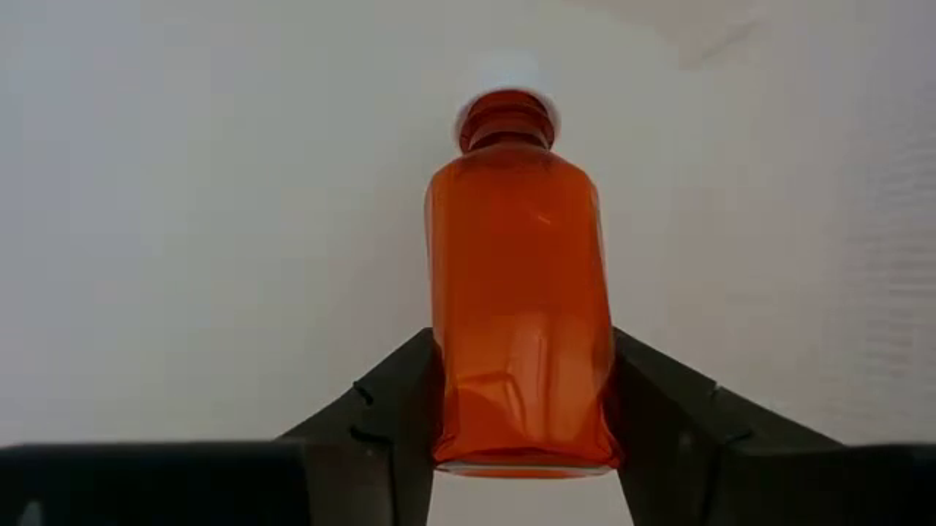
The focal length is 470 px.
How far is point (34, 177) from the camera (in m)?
0.152
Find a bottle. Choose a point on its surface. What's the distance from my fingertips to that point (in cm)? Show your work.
Where the fingertips would meet: pixel (516, 344), depth ≈ 10.9 cm
Bottle: pixel (521, 319), depth ≈ 8.3 cm
Forward = object depth − fingertip depth = 8.3 − 10.9 = -2.6 cm
Right of the fingertips ≈ -0.2 cm
Down from the fingertips ≈ -0.9 cm
Total distance = √(forward² + right² + down²) = √((-2.6)² + (-0.2)² + (-0.9)²) = 2.8 cm
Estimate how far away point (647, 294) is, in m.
0.196
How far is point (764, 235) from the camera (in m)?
0.208
